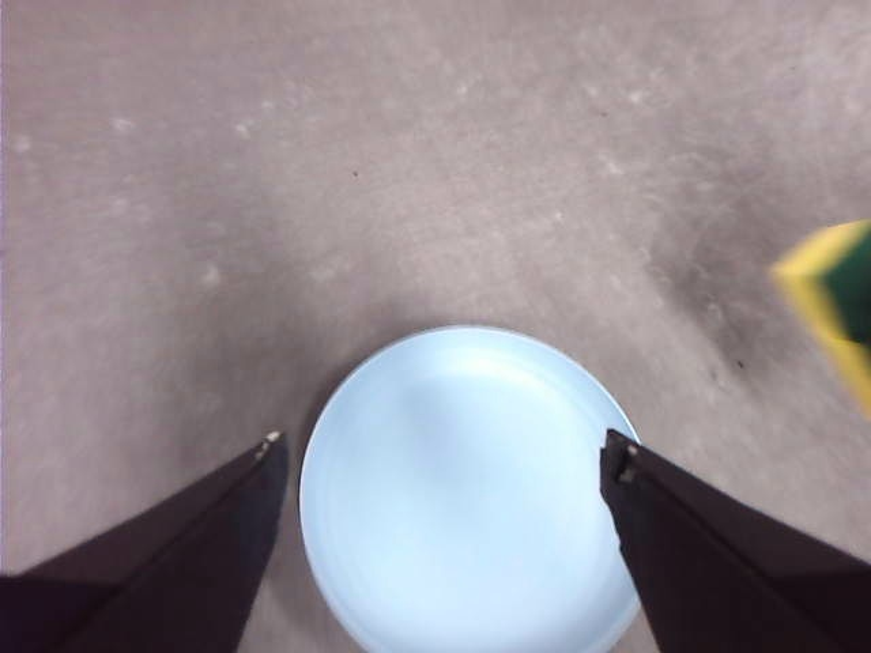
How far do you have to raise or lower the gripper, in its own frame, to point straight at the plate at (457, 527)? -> The up/down offset of the plate at (457, 527) from the tool axis, in the gripper's own frame, is 159 mm down.
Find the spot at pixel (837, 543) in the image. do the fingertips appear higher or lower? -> In the image, the fingertips appear higher than the spot at pixel (837, 543).
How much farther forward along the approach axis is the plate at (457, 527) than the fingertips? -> The gripper's remaining advance to be level with the plate at (457, 527) is 176 mm.
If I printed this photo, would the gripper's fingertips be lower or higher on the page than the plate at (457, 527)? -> In the photo, the gripper's fingertips appear higher than the plate at (457, 527).
